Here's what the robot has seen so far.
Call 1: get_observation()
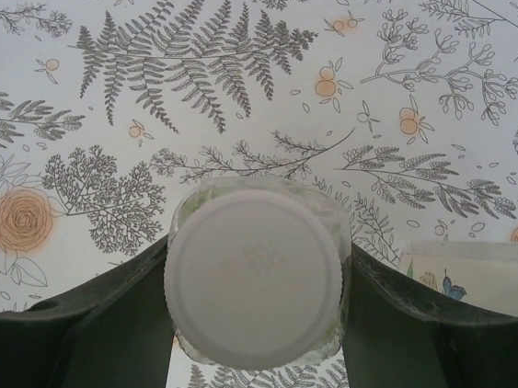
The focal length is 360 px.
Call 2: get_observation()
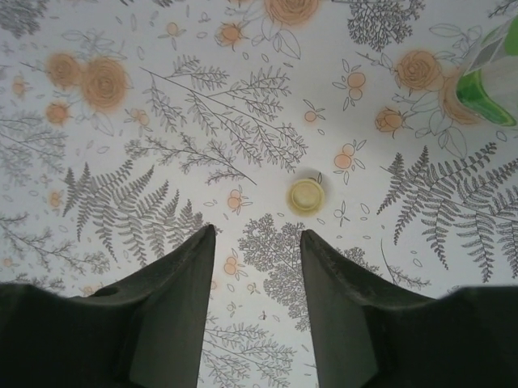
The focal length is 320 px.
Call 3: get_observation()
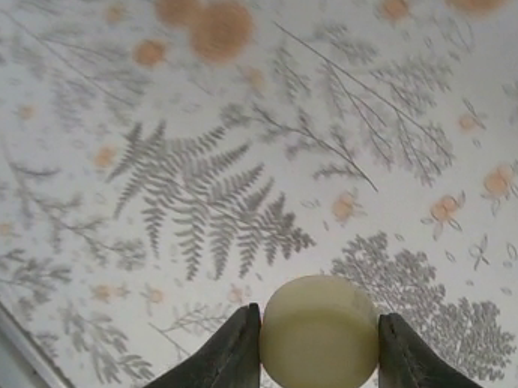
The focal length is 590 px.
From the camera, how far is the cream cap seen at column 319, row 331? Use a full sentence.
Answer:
From the lens, the cream cap seen at column 319, row 331 is about 13.3 cm away.
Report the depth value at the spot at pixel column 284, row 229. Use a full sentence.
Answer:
The spot at pixel column 284, row 229 appears at a camera distance of 38.4 cm.
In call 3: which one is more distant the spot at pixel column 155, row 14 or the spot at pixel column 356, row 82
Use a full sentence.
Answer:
Given the spot at pixel column 155, row 14 and the spot at pixel column 356, row 82, the farther one from the lens is the spot at pixel column 155, row 14.
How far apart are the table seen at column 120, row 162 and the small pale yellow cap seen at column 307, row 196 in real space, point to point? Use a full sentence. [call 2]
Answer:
The 3D distance between the table seen at column 120, row 162 and the small pale yellow cap seen at column 307, row 196 comes to 16.9 cm.
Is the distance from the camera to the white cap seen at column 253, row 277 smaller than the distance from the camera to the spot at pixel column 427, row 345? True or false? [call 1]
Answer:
false
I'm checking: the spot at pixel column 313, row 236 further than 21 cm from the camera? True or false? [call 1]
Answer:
false
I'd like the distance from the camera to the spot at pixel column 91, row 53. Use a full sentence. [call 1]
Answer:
The distance between the lens and the spot at pixel column 91, row 53 is 24.0 cm.
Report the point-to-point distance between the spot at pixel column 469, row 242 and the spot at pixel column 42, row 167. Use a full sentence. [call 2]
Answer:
A string stretched from the spot at pixel column 469, row 242 to the spot at pixel column 42, row 167 would measure 37.8 cm.
